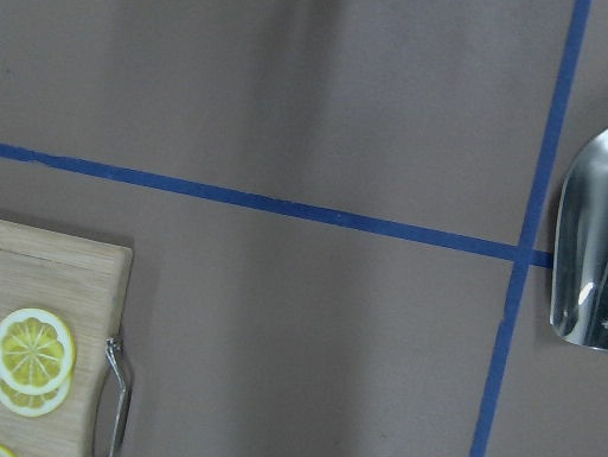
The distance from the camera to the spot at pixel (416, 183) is 36 cm.
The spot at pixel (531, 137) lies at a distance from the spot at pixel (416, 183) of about 8 cm.
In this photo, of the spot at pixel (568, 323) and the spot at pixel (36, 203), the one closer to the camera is the spot at pixel (568, 323).
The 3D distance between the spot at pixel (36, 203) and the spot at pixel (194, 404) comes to 18 cm.
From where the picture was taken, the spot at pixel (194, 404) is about 39 cm away.
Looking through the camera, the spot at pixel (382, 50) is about 36 cm away.
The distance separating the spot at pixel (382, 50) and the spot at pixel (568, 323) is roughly 21 cm.
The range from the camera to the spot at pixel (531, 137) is 35 cm.
